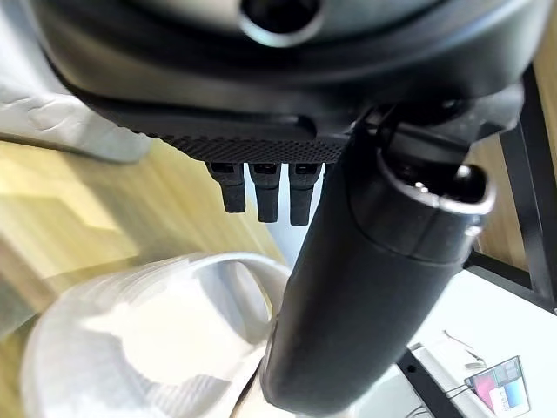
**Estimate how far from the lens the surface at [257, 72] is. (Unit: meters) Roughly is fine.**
0.05 metres

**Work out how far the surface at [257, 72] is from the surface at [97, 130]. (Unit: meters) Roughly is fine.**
0.19 metres

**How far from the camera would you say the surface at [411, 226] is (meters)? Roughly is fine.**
0.06 metres

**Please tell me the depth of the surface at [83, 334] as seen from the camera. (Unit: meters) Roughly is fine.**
0.13 metres

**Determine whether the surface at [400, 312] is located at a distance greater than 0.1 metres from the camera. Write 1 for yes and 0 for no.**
0

